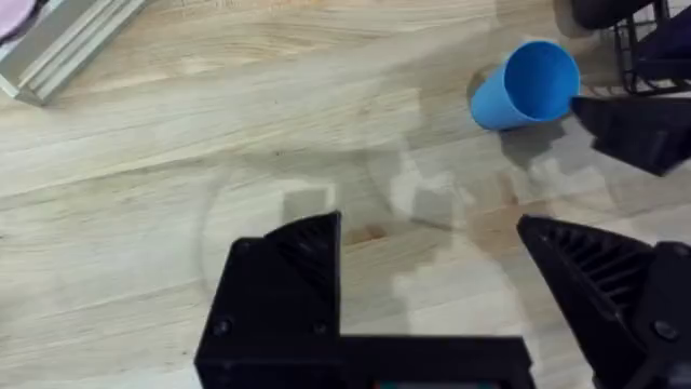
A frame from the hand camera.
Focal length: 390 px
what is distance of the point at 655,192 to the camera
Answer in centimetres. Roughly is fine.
Looks like 48 centimetres.
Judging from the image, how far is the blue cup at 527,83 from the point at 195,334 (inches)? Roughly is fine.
roughly 18 inches
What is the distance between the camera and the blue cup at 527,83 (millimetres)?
Roughly 436 millimetres from the viewpoint.
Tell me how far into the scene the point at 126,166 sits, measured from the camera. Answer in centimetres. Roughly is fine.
44 centimetres or so.
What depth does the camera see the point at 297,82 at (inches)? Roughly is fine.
Roughly 18 inches.
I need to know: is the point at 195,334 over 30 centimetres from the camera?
Yes.
